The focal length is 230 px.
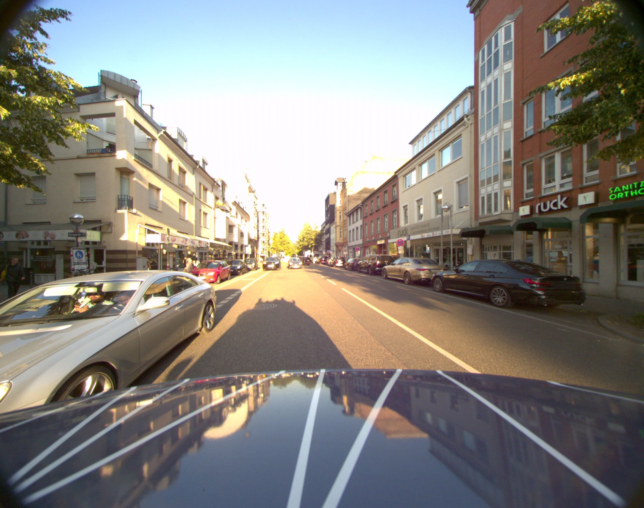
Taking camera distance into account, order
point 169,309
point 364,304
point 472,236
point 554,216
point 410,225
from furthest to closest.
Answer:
point 410,225 → point 472,236 → point 554,216 → point 364,304 → point 169,309

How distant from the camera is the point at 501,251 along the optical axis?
11787mm

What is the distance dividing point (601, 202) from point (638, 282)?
2.86 m

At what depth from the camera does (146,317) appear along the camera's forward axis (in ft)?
9.04

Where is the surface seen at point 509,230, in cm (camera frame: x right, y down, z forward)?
(896, -123, 1087)

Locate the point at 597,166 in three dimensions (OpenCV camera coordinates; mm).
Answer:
(4975, -1629, 4103)

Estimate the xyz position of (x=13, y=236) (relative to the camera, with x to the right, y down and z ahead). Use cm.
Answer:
(-1652, -110, 1207)

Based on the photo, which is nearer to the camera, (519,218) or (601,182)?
(601,182)

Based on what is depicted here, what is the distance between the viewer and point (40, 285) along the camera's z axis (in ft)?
44.9

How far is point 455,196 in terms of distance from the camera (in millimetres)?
14890

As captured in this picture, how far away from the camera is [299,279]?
15270 millimetres

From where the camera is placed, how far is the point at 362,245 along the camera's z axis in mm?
34944

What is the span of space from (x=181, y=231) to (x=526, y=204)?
2283 cm

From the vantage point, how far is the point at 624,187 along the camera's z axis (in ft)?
23.8

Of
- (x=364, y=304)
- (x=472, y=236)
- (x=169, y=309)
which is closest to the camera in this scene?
(x=169, y=309)

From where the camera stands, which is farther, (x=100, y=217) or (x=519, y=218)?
(x=100, y=217)

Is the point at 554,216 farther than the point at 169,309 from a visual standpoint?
Yes

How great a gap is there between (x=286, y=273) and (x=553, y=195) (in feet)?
58.5

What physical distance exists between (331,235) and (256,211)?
70.9 ft

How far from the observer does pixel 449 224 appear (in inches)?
544

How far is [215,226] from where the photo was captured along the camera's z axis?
27522 mm

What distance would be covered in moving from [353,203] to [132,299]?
42.8 meters

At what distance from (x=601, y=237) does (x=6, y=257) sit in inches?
1147
